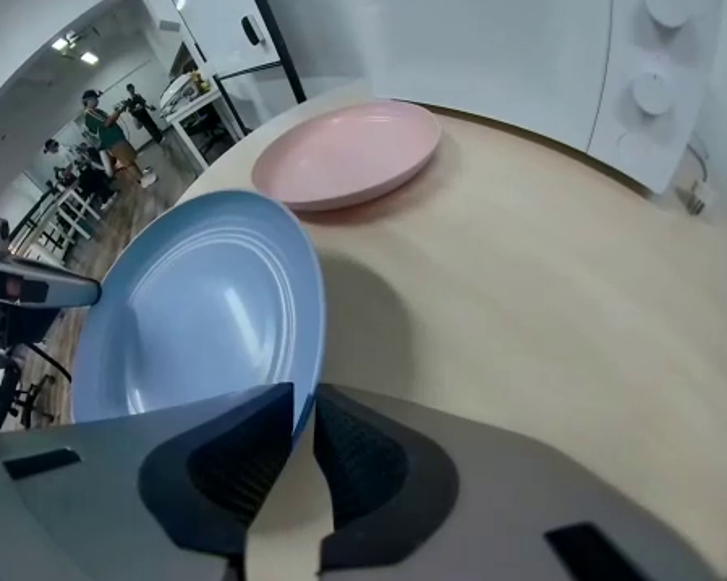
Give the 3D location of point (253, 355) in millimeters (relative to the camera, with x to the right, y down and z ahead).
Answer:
(-66, 41, 138)

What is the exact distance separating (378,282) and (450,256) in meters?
0.064

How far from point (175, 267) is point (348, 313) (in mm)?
154

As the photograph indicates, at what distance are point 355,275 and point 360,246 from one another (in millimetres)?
32

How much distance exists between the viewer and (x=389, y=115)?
0.318m

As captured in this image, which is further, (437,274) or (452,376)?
(437,274)

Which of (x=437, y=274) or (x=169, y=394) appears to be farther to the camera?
(x=437, y=274)

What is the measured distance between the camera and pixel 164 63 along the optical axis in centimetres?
233.1

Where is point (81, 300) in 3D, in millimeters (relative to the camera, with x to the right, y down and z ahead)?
(-254, 16, 133)

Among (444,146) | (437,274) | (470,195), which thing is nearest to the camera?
(437,274)

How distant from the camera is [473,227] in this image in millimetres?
212

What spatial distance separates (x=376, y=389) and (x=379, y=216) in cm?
16.0

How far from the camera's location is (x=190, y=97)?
4.707 feet

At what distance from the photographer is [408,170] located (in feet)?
0.731

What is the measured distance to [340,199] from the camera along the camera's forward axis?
224 mm

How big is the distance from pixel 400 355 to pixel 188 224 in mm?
202

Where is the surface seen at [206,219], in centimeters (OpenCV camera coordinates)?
(-12.9, -5.9, 16.9)

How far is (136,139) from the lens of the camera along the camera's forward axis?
2.870m

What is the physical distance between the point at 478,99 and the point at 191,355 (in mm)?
417

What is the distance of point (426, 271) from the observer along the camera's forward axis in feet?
0.653

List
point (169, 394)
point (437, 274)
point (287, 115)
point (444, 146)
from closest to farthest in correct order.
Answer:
point (169, 394) < point (437, 274) < point (444, 146) < point (287, 115)

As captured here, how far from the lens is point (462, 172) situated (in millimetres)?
251

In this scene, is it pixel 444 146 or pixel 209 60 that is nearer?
pixel 444 146
